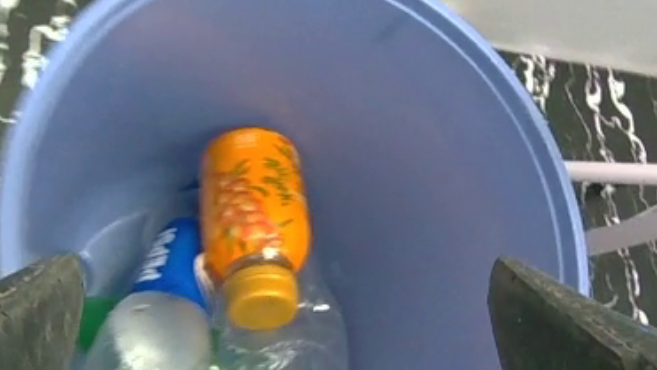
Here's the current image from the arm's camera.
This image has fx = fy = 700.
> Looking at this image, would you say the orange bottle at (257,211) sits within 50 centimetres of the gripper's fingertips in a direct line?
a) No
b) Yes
b
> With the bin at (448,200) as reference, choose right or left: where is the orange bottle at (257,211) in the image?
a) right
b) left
b
